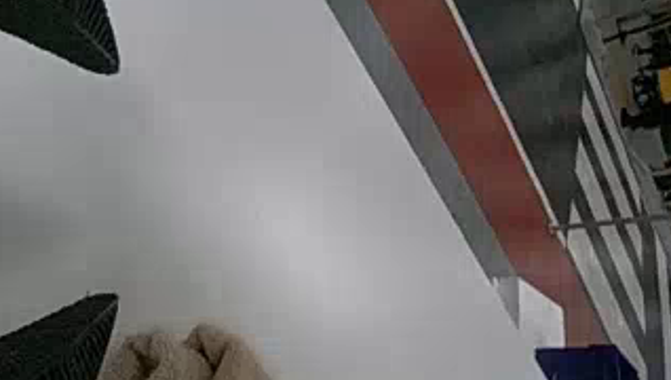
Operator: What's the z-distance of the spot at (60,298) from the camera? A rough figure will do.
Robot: around 0.20 metres
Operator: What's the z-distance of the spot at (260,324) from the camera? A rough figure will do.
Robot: around 0.28 metres
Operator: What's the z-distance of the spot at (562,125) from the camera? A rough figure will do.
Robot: around 3.98 metres
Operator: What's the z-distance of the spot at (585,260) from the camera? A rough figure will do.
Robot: around 3.80 metres
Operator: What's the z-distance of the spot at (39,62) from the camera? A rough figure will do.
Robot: around 0.20 metres
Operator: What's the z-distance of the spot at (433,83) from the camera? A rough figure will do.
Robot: around 2.61 metres
